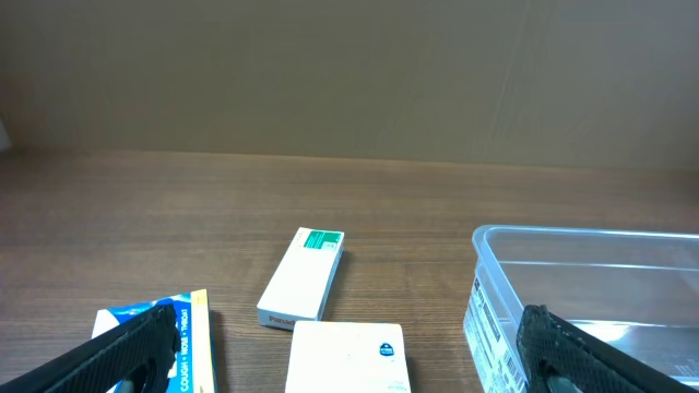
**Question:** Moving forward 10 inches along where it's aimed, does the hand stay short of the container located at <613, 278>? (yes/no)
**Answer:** no

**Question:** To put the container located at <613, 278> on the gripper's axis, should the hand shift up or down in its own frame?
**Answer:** down

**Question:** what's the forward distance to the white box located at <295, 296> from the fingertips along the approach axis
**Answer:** about 6.4 inches

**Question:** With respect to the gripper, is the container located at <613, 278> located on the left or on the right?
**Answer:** right

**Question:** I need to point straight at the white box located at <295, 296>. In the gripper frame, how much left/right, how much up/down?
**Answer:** left by 1.8 inches and down by 5.3 inches

